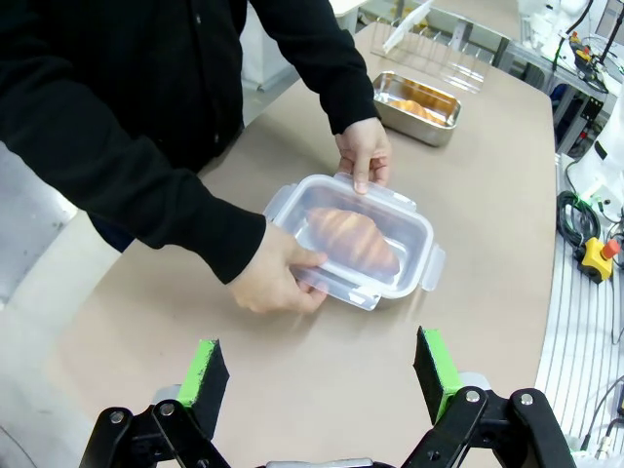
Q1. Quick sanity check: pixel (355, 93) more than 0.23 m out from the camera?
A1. yes

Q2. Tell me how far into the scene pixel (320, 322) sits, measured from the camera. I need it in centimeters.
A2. 42.9 cm

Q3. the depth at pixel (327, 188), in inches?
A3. 19.2 in

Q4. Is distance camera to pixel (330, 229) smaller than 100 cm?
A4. yes

